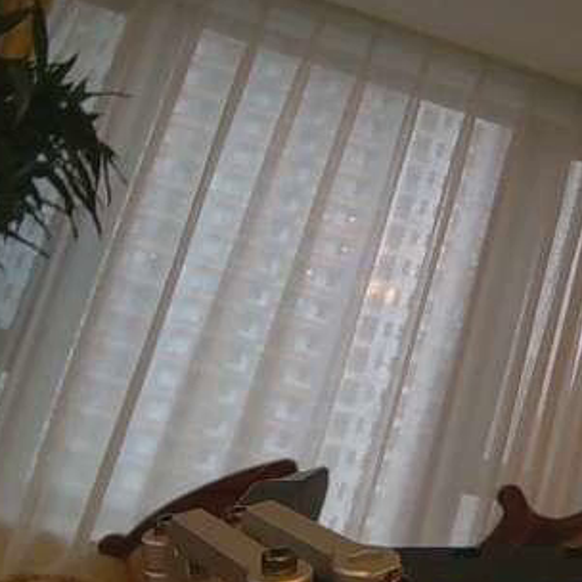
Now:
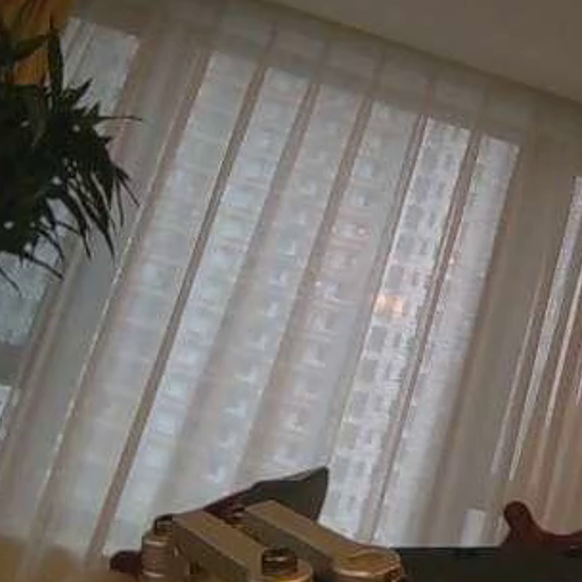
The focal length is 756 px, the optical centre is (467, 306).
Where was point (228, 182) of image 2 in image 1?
[217, 168]
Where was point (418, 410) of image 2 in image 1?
[410, 397]
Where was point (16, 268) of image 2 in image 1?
[1, 248]
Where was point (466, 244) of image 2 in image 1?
[458, 230]
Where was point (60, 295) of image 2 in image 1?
[46, 277]
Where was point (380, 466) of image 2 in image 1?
[371, 452]
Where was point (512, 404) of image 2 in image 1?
[505, 390]
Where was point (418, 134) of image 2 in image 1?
[410, 118]
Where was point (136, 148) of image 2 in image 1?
[125, 127]
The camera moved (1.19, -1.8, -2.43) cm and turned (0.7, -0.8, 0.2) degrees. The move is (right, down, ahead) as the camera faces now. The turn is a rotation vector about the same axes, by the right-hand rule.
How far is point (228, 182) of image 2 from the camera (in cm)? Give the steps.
In image 1: (217, 168)
Lens distortion: small
Corrected for the turn = (217, 168) rotated by (-0.7, 0.8, -0.2) degrees = (229, 179)
Parallax in y = 179 - 182 = -3 px, too small to triangulate
Depth: about 247.9 cm
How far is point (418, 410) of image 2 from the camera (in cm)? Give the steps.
In image 1: (410, 397)
Lens distortion: small
Corrected for the turn = (410, 397) rotated by (-0.7, 0.8, -0.2) degrees = (421, 406)
Parallax in y = 406 - 410 = -4 px, too small to triangulate
Depth: about 246.0 cm
